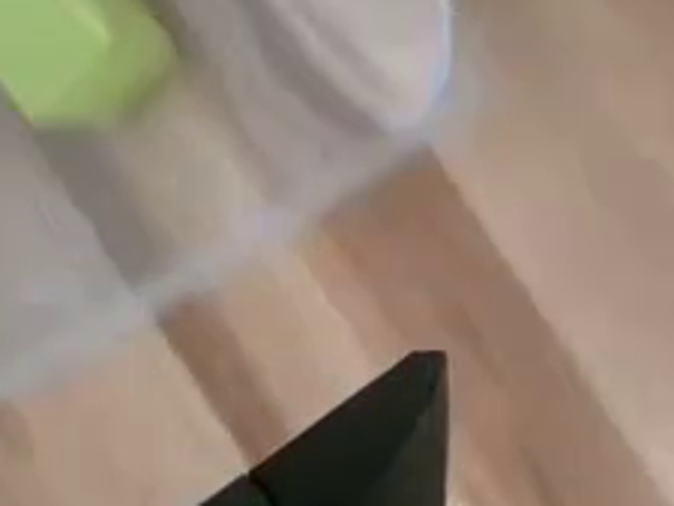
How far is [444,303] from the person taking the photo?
0.247 metres

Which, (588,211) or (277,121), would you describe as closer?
(588,211)

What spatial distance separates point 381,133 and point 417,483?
0.558 feet

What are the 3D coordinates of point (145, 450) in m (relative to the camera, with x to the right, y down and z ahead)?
(-0.049, 0.053, 0.277)

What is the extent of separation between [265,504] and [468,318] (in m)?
0.178

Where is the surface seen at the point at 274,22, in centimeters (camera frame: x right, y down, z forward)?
(-1.5, -5.9, 25.4)

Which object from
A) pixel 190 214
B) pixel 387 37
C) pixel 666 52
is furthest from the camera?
pixel 190 214

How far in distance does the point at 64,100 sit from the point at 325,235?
6.8 centimetres

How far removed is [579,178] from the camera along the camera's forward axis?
0.233m

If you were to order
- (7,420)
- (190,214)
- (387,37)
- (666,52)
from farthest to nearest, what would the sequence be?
(7,420)
(190,214)
(387,37)
(666,52)

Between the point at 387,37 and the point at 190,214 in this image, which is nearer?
the point at 387,37

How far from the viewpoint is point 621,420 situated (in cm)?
23.5

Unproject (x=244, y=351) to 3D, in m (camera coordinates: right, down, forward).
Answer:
(-0.023, 0.026, 0.266)

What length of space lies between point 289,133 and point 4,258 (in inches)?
3.47

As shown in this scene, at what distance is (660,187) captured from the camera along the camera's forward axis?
22.7 centimetres

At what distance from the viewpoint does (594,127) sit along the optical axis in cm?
23.1

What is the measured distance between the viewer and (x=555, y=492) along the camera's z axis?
24.2cm

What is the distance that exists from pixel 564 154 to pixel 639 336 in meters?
0.049

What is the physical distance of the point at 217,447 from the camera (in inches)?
10.65

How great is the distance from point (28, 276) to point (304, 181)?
83mm

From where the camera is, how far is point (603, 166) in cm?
23.1

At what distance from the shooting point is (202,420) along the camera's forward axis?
0.890 feet
